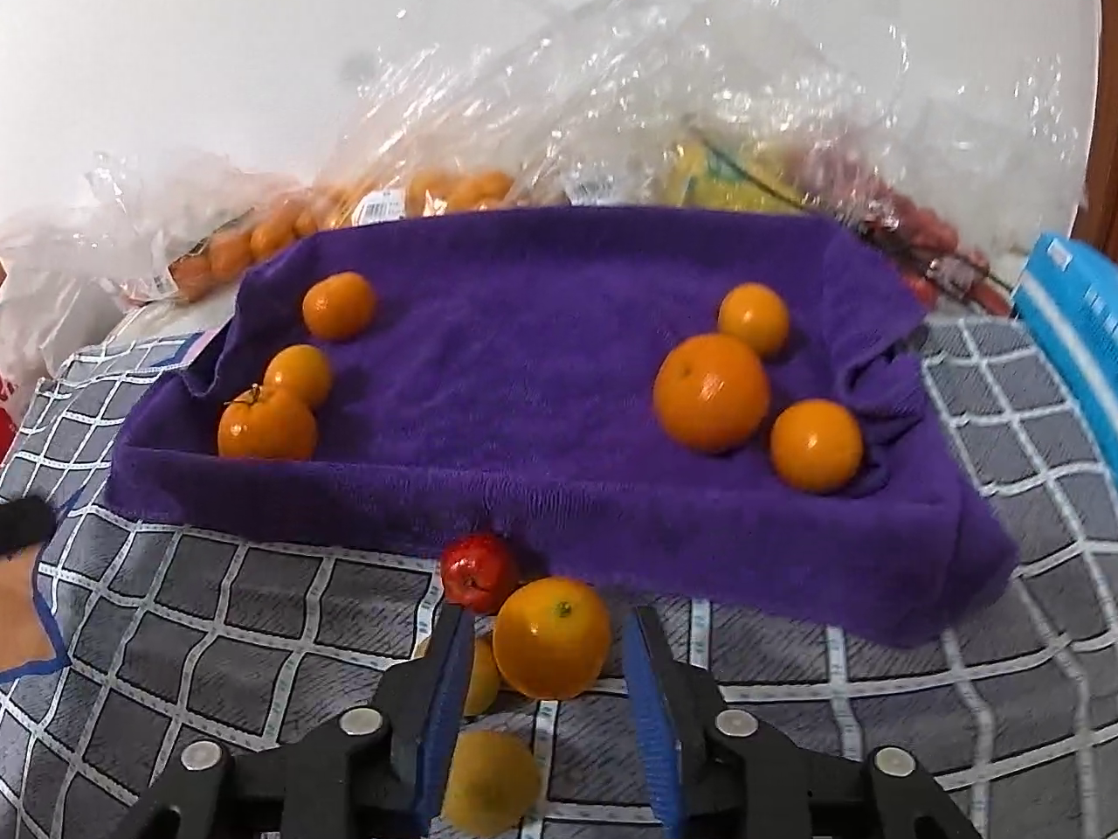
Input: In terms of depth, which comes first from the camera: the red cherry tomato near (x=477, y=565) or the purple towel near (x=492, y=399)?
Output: The red cherry tomato.
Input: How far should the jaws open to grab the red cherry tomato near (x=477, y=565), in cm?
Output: Around 2.3 cm across.
